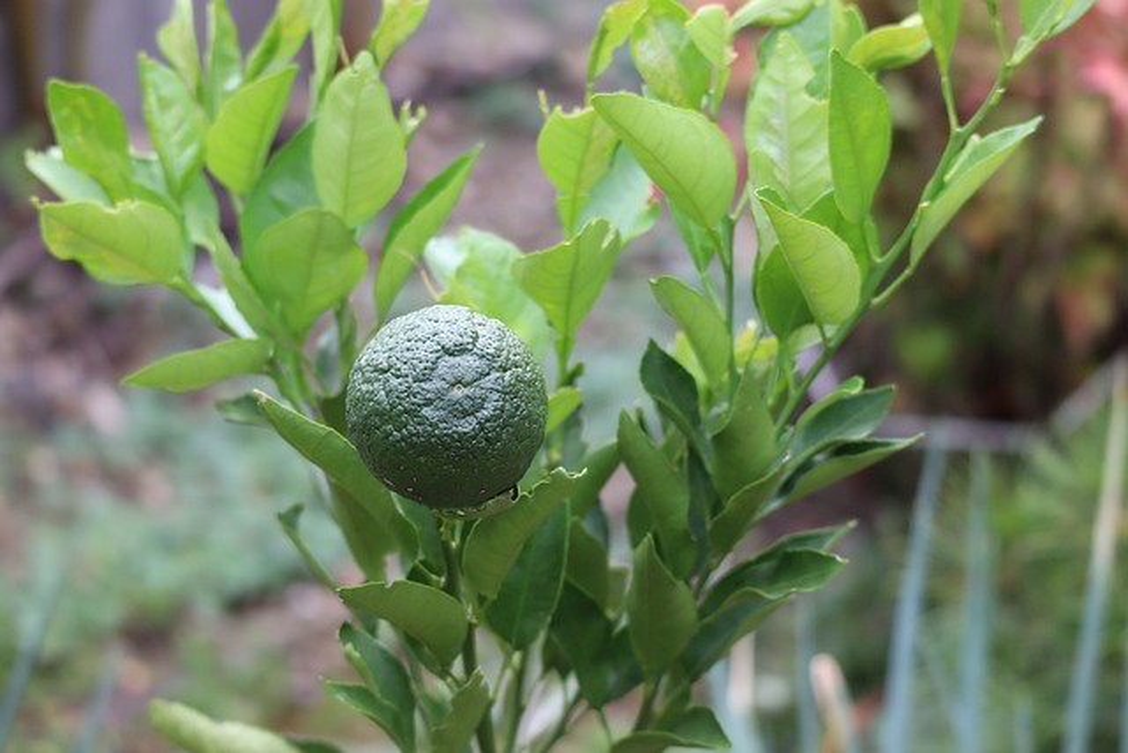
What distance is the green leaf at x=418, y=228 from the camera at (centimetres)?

About 67.0 centimetres.

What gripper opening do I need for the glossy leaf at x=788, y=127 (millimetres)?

About 25 millimetres.

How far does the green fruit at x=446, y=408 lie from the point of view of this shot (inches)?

About 23.6 inches.

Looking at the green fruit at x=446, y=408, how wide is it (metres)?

About 0.056 metres.

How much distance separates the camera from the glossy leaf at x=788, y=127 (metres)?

About 0.653 metres.

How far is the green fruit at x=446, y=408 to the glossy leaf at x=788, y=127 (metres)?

About 0.141 metres.

